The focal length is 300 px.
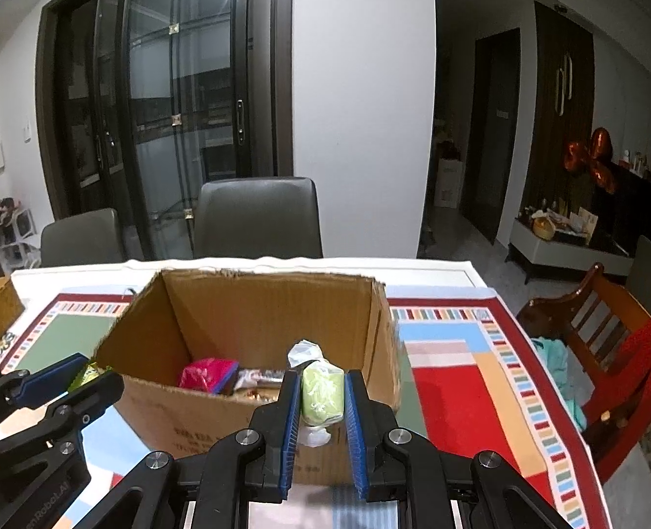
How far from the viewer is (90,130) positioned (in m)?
1.422

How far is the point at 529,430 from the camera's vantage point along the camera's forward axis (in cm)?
26.3

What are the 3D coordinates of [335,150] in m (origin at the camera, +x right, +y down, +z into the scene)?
(0.043, -0.488, 1.218)

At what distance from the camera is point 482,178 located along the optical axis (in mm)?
2752

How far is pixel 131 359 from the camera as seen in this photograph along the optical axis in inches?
8.90

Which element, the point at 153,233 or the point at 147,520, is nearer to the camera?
the point at 147,520

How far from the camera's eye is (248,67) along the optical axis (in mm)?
1122

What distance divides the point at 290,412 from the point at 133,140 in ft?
5.618

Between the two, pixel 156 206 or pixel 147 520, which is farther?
pixel 156 206

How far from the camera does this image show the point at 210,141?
130.5 centimetres

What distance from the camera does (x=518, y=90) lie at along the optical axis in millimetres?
1823

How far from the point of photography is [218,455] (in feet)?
0.196

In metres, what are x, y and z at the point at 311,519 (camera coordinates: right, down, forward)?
(-0.012, 0.227, 0.198)

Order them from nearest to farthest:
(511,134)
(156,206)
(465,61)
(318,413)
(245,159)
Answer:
1. (318,413)
2. (245,159)
3. (156,206)
4. (511,134)
5. (465,61)

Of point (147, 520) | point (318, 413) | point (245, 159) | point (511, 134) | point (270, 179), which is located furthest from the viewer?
point (511, 134)

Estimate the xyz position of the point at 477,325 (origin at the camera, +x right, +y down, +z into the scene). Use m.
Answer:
(0.251, 0.094, 0.445)

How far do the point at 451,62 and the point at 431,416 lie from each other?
12.933 ft

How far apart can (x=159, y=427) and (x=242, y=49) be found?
1.430 metres

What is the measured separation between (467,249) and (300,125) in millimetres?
1847

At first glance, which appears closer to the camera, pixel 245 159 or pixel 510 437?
pixel 510 437

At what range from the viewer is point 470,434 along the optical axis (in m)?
0.273

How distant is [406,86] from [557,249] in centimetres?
162.2

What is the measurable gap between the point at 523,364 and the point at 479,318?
12.0 cm
